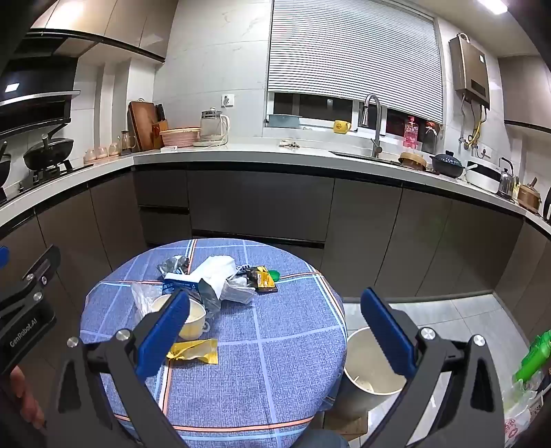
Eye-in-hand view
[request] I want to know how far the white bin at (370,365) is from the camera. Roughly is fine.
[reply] Around 47 cm.
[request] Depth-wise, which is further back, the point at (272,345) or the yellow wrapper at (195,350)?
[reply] That would be the point at (272,345).
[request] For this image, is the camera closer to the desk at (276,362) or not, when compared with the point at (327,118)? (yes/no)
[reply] Yes.
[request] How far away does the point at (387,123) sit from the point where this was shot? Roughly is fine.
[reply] 131 cm or so.
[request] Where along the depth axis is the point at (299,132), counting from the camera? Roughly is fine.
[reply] Depth: 133 cm.
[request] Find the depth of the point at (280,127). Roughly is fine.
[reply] Roughly 133 cm.
